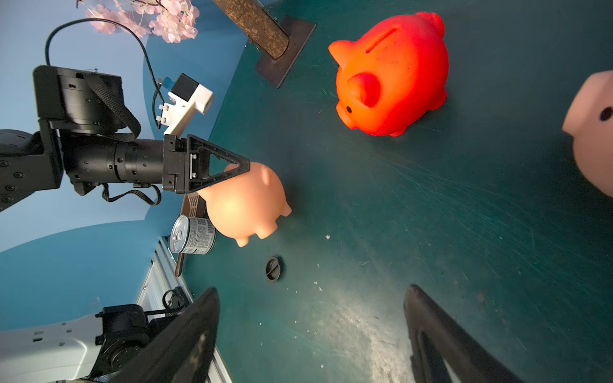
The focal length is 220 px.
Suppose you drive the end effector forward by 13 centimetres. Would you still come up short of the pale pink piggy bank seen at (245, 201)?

Yes.

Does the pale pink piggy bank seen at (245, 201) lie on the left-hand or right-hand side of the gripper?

To line up with the pale pink piggy bank seen at (245, 201), the gripper must shift left.

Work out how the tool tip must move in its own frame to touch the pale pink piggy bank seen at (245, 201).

The fingertips will meet the pale pink piggy bank seen at (245, 201) after a gripper-frame move of 8.0 centimetres to the left, 5.9 centimetres down and 18.0 centimetres forward.

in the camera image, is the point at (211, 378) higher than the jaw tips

No.

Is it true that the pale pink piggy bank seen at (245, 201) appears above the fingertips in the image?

Yes.

